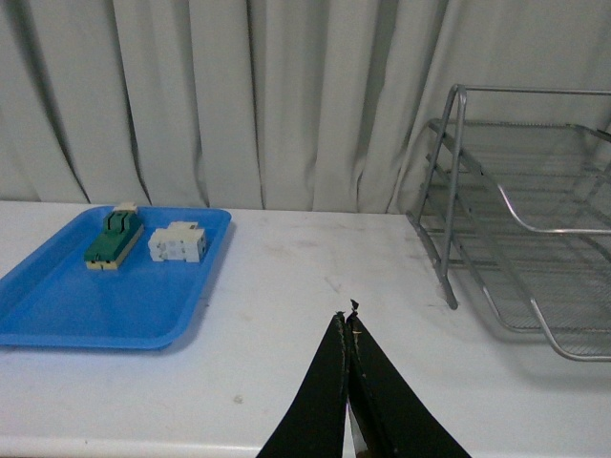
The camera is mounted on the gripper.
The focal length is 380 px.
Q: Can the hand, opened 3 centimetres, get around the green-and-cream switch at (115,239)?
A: No
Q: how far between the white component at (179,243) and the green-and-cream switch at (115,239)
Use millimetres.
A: 103
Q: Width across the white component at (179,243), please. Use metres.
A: 0.084
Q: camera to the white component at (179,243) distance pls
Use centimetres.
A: 57.7
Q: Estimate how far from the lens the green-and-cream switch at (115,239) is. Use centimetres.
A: 58.8
